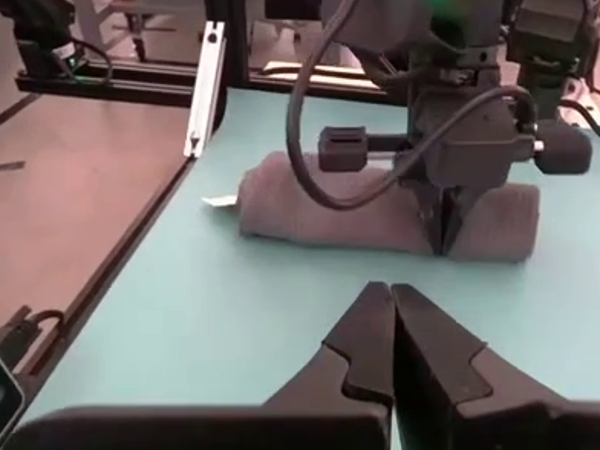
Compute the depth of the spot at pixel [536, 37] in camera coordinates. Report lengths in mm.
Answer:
About 485 mm.
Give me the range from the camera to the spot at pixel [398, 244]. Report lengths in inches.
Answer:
I'd estimate 16.0 in.
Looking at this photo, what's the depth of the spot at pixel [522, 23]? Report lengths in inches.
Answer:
Roughly 19.1 in from the viewpoint.
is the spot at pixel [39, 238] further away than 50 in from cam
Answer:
Yes
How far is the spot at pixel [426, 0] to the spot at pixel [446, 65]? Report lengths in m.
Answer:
Straight line: 0.047 m.
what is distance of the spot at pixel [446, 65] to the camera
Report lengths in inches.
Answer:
The camera is 10.8 in from the spot at pixel [446, 65].
